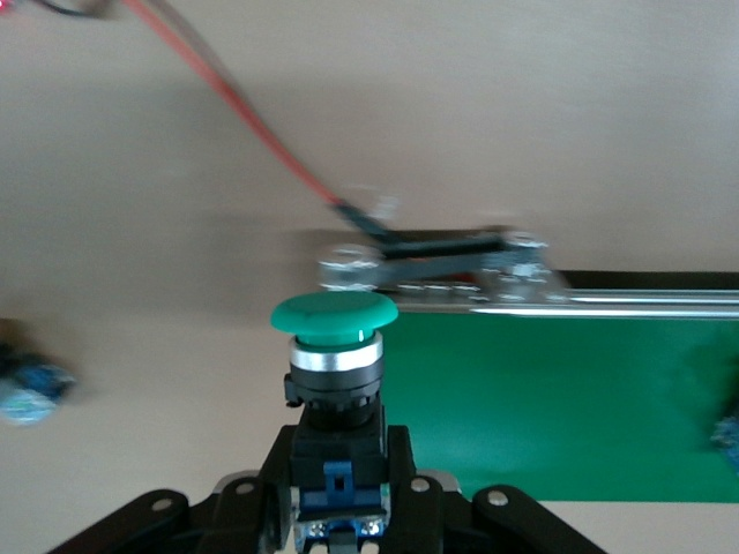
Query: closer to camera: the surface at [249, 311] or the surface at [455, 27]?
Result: surface at [455, 27]
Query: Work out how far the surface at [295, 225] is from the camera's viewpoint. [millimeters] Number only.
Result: 287
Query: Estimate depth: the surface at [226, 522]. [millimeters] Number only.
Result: 99
